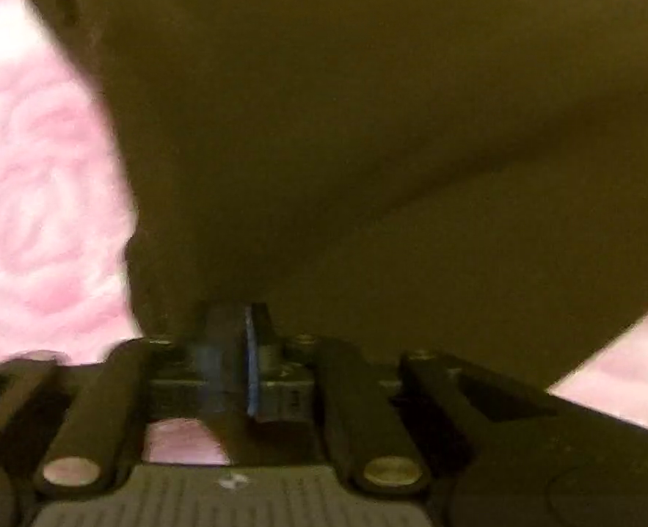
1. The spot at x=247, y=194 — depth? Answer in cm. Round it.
18
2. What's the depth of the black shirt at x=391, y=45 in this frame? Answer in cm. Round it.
20
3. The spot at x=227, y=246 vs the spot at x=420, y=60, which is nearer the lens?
spot at x=227, y=246
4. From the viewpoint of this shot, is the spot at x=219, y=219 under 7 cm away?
Nope.
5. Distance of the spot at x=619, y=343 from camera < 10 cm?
Nope.
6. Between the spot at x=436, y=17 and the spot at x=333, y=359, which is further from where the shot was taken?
spot at x=436, y=17
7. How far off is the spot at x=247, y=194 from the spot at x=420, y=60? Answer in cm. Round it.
9
